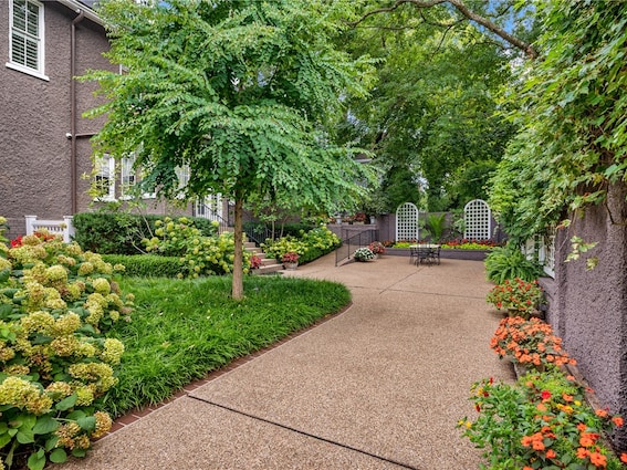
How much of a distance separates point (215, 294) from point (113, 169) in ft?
23.1

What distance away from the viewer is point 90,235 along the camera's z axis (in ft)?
28.4

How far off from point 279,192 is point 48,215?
8.22 meters

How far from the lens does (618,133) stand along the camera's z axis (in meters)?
1.46

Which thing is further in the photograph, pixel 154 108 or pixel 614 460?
pixel 154 108

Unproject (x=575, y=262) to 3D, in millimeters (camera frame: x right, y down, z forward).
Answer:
(2472, 261, 3218)

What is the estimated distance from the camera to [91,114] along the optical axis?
455 cm

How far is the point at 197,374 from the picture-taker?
3.35 meters

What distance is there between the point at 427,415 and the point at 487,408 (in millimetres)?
726

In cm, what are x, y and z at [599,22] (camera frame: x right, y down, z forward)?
(156, -115, 185)

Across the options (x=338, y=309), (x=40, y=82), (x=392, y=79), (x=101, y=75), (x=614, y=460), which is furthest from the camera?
(x=392, y=79)

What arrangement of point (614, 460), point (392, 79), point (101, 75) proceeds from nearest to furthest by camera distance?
point (614, 460), point (101, 75), point (392, 79)

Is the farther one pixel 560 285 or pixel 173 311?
pixel 173 311

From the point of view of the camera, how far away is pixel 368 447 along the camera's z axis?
7.48 feet

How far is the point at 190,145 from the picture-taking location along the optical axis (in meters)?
4.85

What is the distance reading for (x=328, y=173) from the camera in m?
4.48

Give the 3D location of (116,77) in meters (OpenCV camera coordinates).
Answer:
(-2.28, -1.83, 4.17)

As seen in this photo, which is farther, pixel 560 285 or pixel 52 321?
pixel 560 285

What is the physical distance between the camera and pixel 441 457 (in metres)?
2.16

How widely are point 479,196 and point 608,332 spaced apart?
502 inches

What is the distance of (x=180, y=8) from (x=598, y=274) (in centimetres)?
517

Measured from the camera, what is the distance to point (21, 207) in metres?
8.92

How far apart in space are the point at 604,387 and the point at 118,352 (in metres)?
3.64
